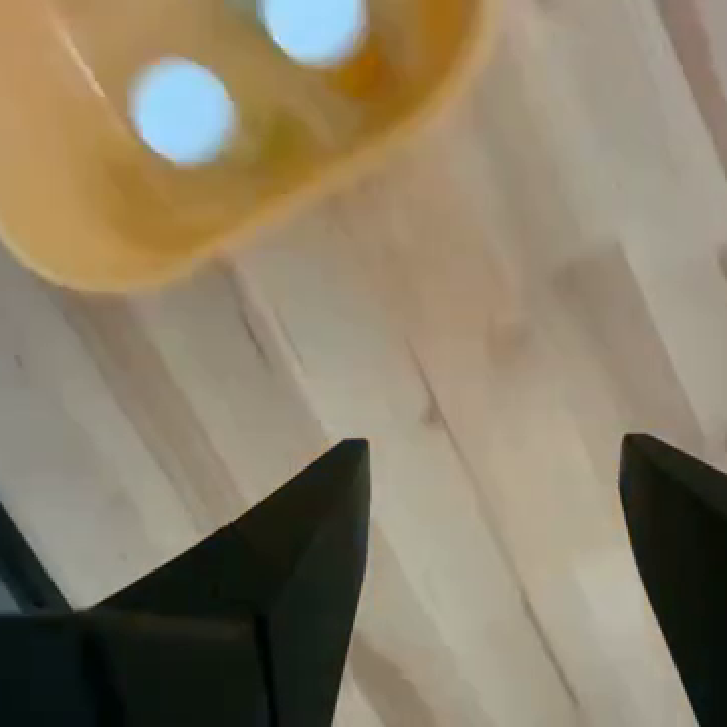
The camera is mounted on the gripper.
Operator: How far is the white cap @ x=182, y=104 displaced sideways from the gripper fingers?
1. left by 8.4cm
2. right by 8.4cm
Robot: 1
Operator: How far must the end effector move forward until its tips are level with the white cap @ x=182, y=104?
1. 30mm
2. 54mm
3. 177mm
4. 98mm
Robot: 4
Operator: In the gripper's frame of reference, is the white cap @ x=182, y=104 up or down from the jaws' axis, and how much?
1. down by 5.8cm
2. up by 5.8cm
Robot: 2
